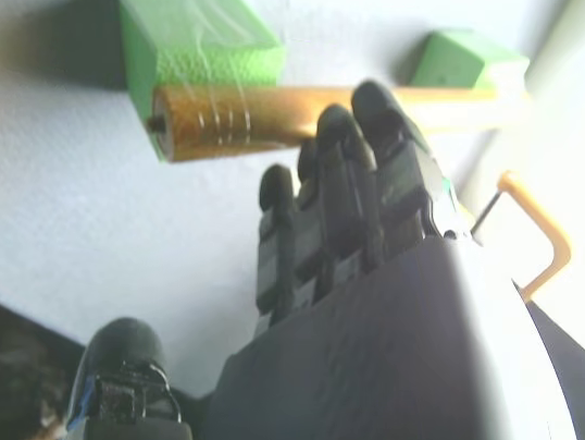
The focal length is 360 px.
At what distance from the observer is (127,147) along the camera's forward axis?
0.240 m

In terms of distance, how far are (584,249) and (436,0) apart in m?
0.349

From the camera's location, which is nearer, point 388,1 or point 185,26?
point 185,26

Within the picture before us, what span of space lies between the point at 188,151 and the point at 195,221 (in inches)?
6.98

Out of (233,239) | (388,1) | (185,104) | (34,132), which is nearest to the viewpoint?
(185,104)

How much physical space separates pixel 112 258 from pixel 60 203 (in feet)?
0.237

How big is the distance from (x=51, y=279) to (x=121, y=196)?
94 millimetres

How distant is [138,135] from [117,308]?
19.4 cm

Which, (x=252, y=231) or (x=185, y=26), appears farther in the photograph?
(x=252, y=231)

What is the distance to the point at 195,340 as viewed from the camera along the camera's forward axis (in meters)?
0.480

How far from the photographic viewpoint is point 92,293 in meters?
0.317

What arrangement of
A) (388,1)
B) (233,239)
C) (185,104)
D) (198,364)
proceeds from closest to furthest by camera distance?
(185,104), (388,1), (233,239), (198,364)

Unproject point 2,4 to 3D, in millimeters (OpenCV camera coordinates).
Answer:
(-129, -95, 165)

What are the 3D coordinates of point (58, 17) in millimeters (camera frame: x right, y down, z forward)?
(-112, -96, 178)

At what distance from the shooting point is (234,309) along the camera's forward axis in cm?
47.7

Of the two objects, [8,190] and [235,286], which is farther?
[235,286]

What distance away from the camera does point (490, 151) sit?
0.509 metres

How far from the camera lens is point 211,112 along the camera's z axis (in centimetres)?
14.8

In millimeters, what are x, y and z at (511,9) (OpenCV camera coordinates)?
(211, -202, 351)

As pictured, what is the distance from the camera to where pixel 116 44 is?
0.198 m

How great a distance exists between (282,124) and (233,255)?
9.57 inches

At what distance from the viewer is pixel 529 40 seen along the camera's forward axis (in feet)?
1.318

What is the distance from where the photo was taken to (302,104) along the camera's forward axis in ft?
0.562
